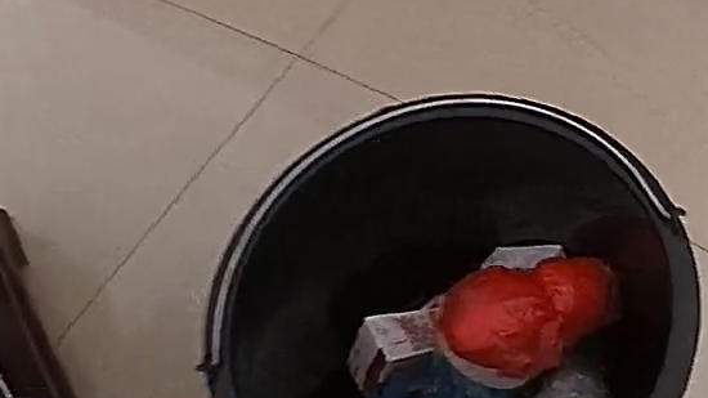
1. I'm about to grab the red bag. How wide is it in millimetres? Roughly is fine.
59 millimeters.
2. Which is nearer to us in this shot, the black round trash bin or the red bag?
The red bag.
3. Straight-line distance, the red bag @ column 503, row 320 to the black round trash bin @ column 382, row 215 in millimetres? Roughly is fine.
107 millimeters.
